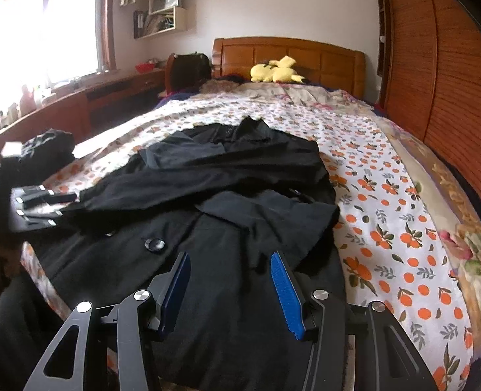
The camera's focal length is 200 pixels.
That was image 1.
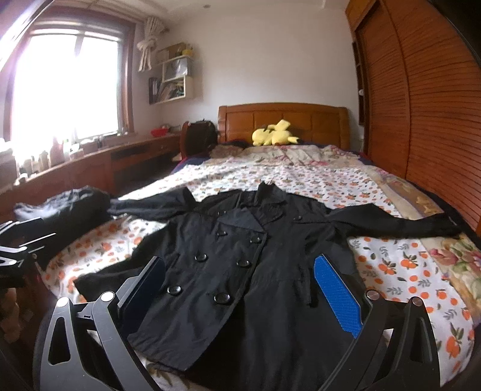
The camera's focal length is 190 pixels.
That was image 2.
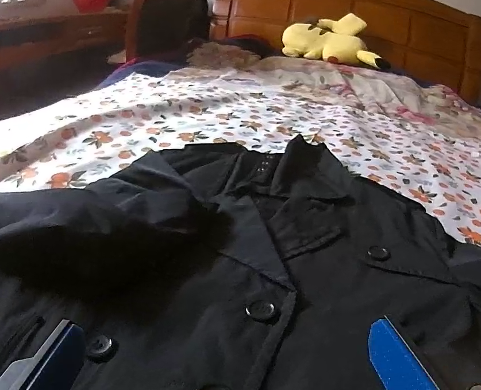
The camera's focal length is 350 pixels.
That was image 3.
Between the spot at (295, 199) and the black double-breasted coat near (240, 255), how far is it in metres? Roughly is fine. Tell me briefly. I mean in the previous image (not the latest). They're about 0.3m apart.
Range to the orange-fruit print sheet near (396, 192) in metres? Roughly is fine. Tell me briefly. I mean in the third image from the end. That's 0.4m.
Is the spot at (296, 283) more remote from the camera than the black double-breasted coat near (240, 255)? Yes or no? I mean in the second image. No.
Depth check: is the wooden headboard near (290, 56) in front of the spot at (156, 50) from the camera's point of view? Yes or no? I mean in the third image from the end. Yes.
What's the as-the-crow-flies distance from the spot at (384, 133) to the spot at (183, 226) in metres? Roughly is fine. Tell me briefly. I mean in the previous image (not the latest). roughly 1.5m
